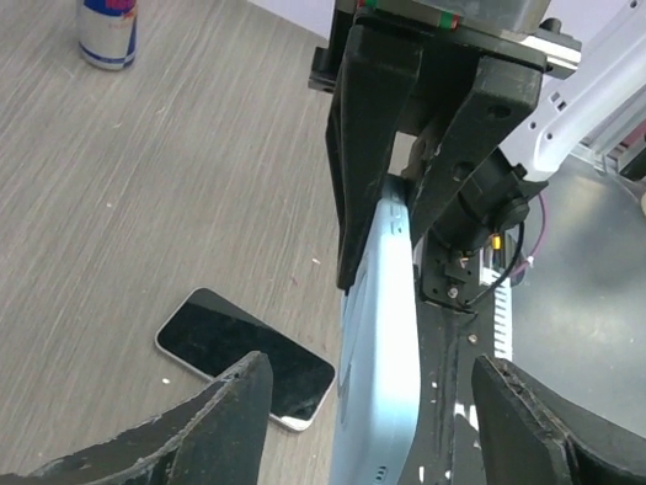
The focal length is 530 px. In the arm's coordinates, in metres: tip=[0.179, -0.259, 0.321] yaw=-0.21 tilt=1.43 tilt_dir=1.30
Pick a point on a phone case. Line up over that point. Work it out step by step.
Phone case: at (377, 417)
Going straight down, the gripper lands at: (378, 362)
Offset right in the picture ≈ -0.006 m
Offset up in the picture ≈ -0.021 m
Picture right, in the arm's axes = (cos(yaw), sin(yaw)) = (cos(-0.21), sin(-0.21)) = (0.978, -0.208)
Picture up, in the arm's axes = (-sin(yaw), cos(yaw)) = (0.208, 0.978)
Move = offset right × picture right + offset up × picture up = -0.006 × (0.978, -0.208) + (-0.021) × (0.208, 0.978) = (-0.010, -0.019) m
Goal = tip + move = (0.179, -0.259) + (-0.010, -0.019) = (0.169, -0.278) m
Length of the move = √((-0.010)² + (-0.019)²) = 0.021 m
Lined up before moving (within 0.02 m)? 0.021 ≥ 0.02, so no
